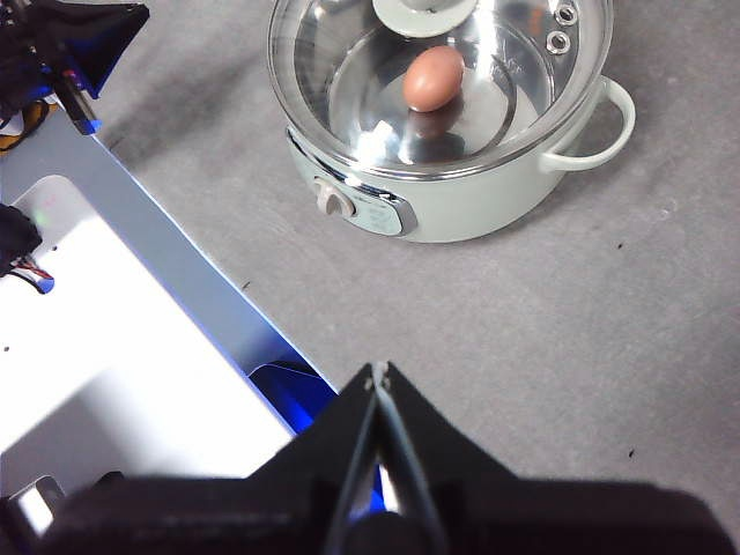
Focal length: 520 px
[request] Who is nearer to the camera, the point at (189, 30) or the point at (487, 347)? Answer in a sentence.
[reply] The point at (487, 347) is nearer.
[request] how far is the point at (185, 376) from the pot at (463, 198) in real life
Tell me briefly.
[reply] Approximately 281 mm.
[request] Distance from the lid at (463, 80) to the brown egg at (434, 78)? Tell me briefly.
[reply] Straight line: 60 mm.
